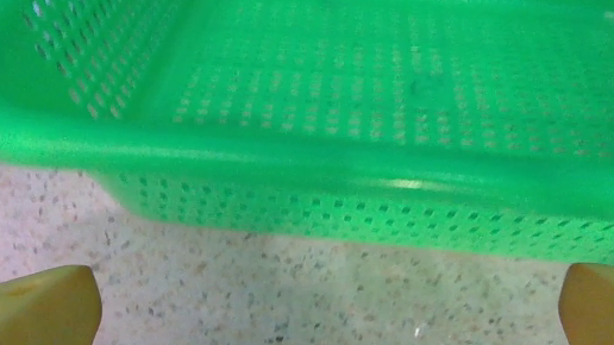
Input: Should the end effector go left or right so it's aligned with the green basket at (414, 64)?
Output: Right.
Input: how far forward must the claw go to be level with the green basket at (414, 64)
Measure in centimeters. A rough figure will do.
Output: 20 centimeters.
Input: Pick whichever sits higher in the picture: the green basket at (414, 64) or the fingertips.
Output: The green basket at (414, 64).
